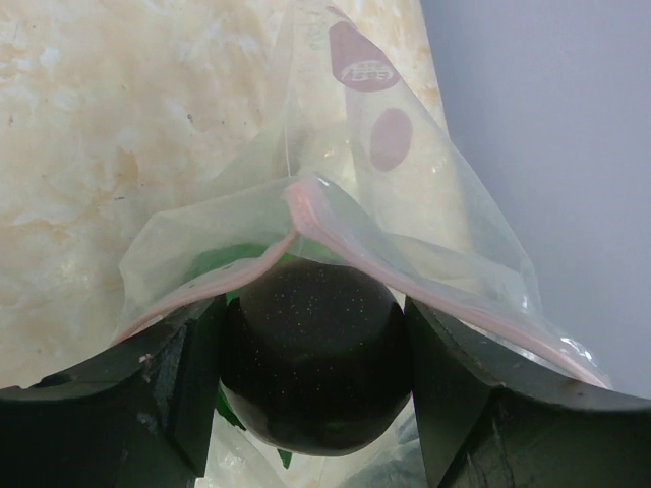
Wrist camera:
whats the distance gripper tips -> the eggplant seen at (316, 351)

36mm.

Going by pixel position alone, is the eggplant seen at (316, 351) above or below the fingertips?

Below.

